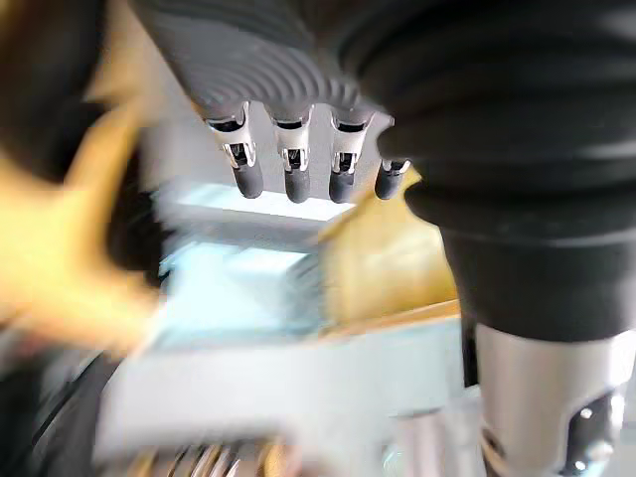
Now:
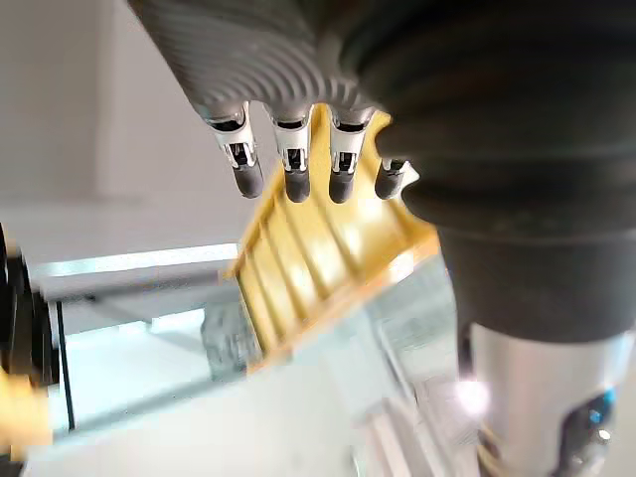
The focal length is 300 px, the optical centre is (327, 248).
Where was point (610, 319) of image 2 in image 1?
on the gripper
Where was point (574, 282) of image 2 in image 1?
on the gripper
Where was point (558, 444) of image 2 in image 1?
on the gripper
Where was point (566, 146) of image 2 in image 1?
on the gripper
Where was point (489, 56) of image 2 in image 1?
on the gripper
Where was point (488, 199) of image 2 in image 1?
on the gripper
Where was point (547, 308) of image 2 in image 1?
on the gripper
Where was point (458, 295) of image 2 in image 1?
on the gripper
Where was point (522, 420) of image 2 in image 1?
on the gripper
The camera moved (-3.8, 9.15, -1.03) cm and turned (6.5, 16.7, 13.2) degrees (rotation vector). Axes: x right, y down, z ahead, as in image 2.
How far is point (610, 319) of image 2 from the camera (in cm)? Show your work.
In image 1: it moves with the camera, so can't triangulate
Depth ≈ 5.2 cm
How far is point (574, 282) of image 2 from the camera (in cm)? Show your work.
In image 1: it moves with the camera, so can't triangulate
Depth ≈ 5.0 cm
